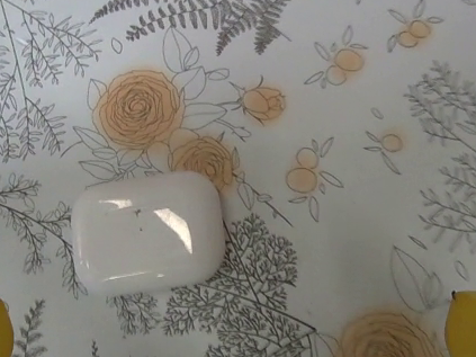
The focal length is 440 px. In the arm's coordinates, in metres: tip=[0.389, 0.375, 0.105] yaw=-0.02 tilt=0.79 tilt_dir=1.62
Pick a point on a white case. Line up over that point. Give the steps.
White case: at (147, 231)
Going straight down, the gripper lands at: (242, 313)
Error right in the image ≈ -0.036 m
Error up in the image ≈ 0.031 m
Image right, in the arm's axes = (cos(yaw), sin(yaw)) = (cos(-0.02), sin(-0.02)) = (1.000, -0.020)
Image up, in the arm's axes = (-sin(yaw), cos(yaw)) = (0.020, 1.000)
Move = error right × image right + error up × image up = -0.036 × (1.000, -0.020) + 0.031 × (0.020, 1.000) = (-0.035, 0.032) m
Target = tip + move = (0.389, 0.375) + (-0.035, 0.032) = (0.354, 0.407) m
Distance to move = √((-0.035)² + 0.032²) = 0.047 m
Already lined up (within 0.02 m)? 0.047 ≥ 0.02, so no
